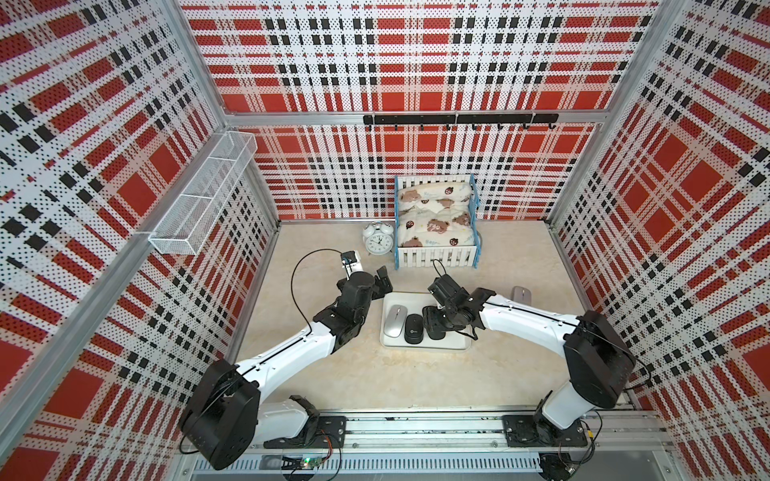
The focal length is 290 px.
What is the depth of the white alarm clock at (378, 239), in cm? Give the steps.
Edges: (378, 222), (378, 256)
Physical span ≈ 13.0 cm
Span in pixels = 256 − 222 = 34 px
Distance = focal length × physical span ÷ span in pixels = 290 × 13.0 ÷ 34 = 110.9 cm
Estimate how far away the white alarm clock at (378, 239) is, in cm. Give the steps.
Edges: (363, 239), (394, 239)
Physical span ≈ 11.0 cm
Span in pixels = 394 − 363 = 31 px
Distance = focal length × physical span ÷ span in pixels = 290 × 11.0 ÷ 31 = 102.9 cm
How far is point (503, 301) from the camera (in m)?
0.598
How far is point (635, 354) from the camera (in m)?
0.846
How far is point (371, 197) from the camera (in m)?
1.225
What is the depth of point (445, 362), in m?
0.870
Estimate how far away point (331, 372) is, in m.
0.846
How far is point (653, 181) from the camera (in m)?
0.779
